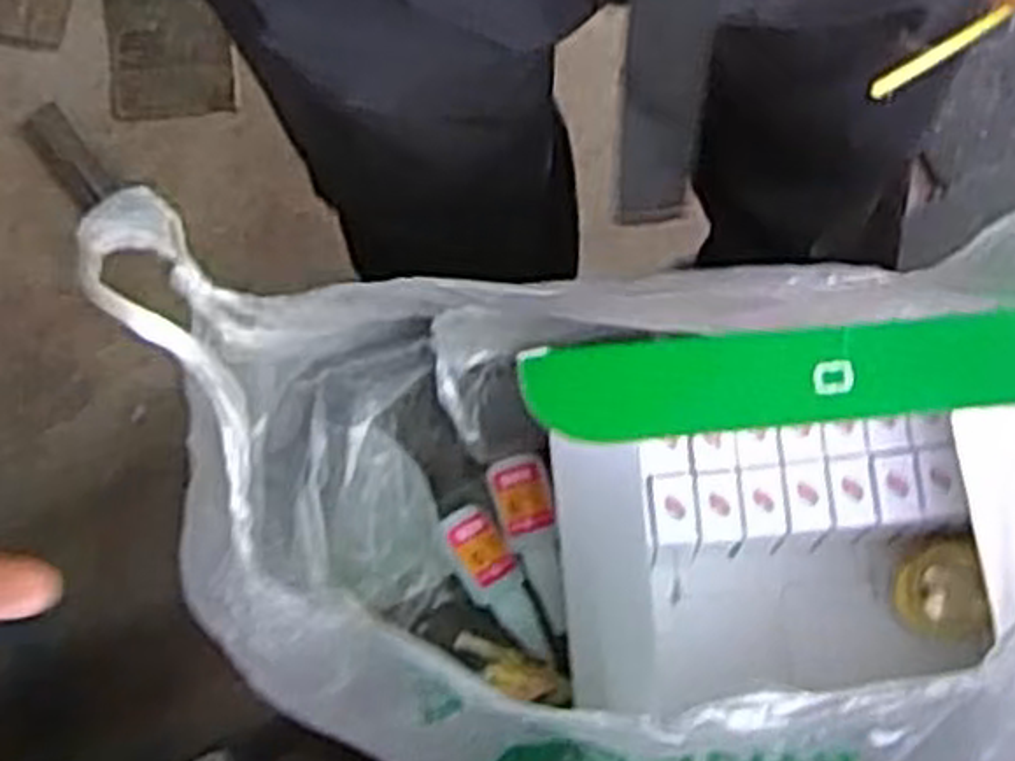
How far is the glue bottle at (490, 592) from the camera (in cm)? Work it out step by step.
Edge pixels: (458, 508), (545, 661)
Physical size ~ 10.1 cm
Apparent size = sqrt((545 - 458)**2 + (661 - 508)**2) = 176 px
Focal length ~ 1250 px
Depth = focal length * physical size / apparent size = 1250 * 10.1 / 176 = 71.7 cm
